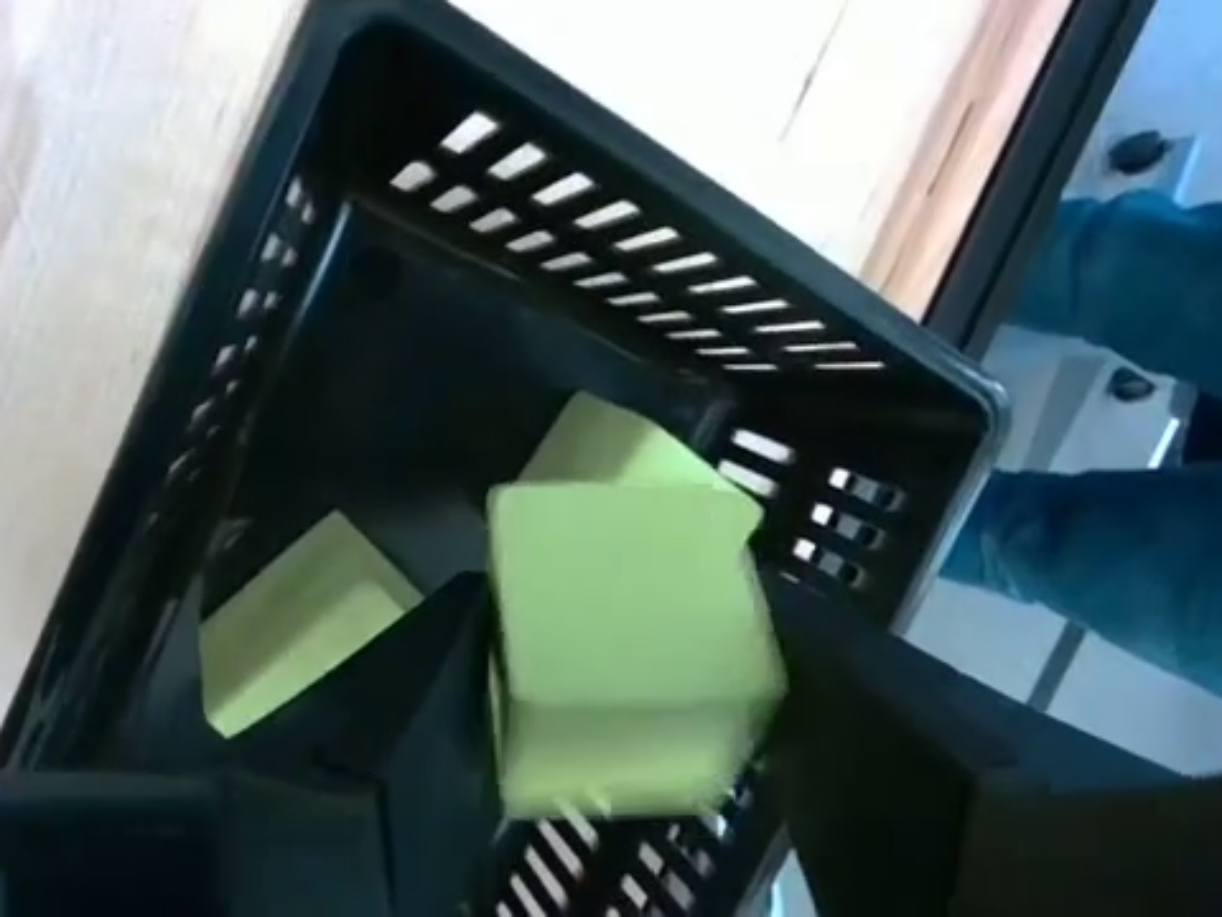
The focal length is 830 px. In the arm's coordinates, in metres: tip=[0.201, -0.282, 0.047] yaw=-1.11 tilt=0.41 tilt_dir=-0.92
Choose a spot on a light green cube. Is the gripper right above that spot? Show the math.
Light green cube: pixel (630, 640)
Going straight down, the gripper lands at: (613, 610)
Offset right in the image ≈ -0.009 m (as if seen from straight overhead; perspective puts the point's pixel right of the landing spot)
Offset up in the image ≈ 0.007 m (as if seen from straight overhead; perspective puts the point's pixel below the landing spot)
Image right, in the arm's axes = (cos(yaw), sin(yaw)) = (cos(-1.11), sin(-1.11)) = (0.445, -0.896)
Image up, in the arm's axes = (-sin(yaw), cos(yaw)) = (0.896, 0.445)
Move = offset right · image right + offset up · image up = -0.009 · (0.445, -0.896) + 0.007 · (0.896, 0.445) = (0.002, 0.011) m
Goal = tip + move = (0.201, -0.282) + (0.002, 0.011) = (0.203, -0.271) m
Distance to move = √(0.002² + 0.011²) = 0.011 m
Lined up (within 0.02 m)? 0.011 < 0.02, so yes
